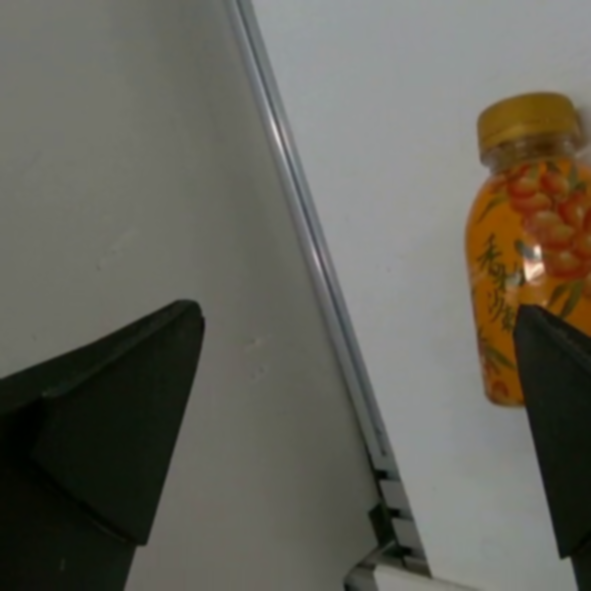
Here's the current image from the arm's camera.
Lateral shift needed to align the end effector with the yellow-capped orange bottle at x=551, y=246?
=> Right 6.6 cm
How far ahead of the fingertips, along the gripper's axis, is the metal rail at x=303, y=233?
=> About 21.6 cm
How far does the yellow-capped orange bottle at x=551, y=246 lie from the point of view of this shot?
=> About 19.3 cm
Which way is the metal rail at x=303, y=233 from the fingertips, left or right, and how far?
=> Left 5.4 cm
